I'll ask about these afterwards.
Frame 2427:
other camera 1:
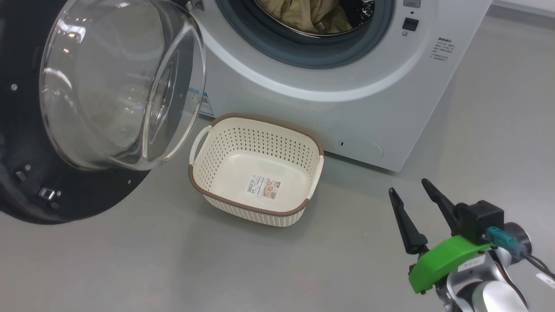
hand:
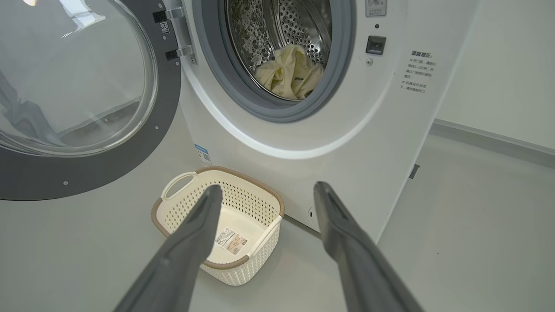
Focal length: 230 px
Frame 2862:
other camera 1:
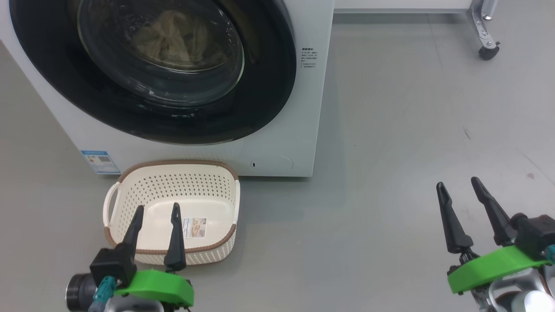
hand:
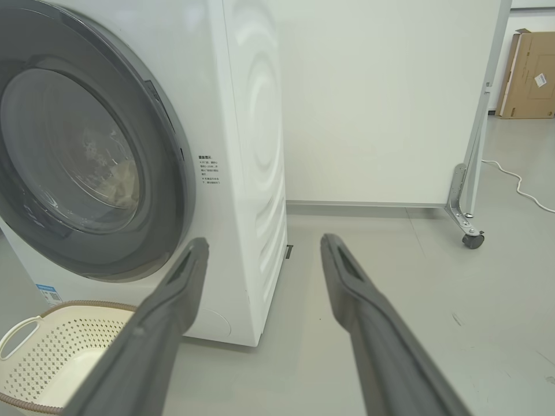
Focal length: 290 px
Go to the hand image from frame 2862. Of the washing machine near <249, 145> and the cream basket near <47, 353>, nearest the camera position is the washing machine.
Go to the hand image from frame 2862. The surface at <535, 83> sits 220 cm from the camera.
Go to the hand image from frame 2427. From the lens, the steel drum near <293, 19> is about 65 cm away.
